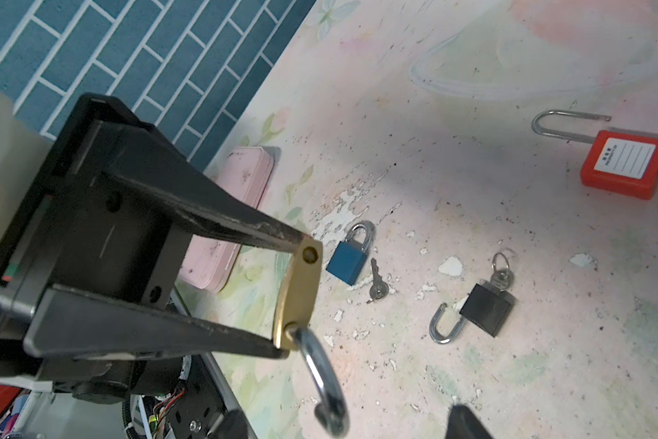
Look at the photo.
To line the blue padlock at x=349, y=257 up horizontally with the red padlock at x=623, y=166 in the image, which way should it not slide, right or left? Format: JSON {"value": "left"}
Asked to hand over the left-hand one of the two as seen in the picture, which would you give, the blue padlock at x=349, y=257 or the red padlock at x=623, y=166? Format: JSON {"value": "the blue padlock"}
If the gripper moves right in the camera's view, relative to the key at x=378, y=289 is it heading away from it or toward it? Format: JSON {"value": "toward it"}
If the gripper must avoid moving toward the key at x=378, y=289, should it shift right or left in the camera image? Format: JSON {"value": "left"}
